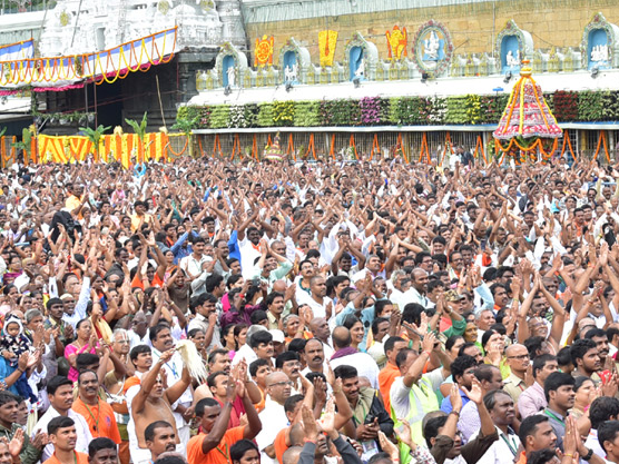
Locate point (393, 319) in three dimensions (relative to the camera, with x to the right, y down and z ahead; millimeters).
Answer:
(586, 613, 9456)

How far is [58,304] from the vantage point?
11.0 metres

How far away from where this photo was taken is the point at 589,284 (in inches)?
472

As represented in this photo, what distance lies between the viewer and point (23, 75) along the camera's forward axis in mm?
48223

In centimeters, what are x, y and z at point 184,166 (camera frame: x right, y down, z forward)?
(-294, -155, 3167)

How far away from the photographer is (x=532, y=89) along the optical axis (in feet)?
103

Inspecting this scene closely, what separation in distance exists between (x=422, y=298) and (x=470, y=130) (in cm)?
2706

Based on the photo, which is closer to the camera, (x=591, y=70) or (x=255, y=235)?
(x=255, y=235)

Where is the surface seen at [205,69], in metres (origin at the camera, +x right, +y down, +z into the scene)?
(-3.78, -5.90, 48.88)

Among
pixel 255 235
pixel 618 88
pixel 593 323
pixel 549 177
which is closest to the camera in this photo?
pixel 593 323

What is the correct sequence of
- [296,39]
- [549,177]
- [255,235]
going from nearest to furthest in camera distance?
1. [255,235]
2. [549,177]
3. [296,39]

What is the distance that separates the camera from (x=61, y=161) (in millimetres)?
44161

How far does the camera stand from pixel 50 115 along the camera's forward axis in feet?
162

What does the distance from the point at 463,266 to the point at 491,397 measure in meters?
5.79

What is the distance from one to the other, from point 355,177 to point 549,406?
17786 millimetres

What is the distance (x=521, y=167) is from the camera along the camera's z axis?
26.7 m

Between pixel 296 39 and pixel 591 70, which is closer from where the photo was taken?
pixel 591 70

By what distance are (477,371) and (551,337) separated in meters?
2.35

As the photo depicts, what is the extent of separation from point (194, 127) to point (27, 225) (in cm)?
2784

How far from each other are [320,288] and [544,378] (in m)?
3.78

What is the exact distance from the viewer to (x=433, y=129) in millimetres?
38847

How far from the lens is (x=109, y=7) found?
51408 mm

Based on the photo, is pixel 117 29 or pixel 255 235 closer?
pixel 255 235
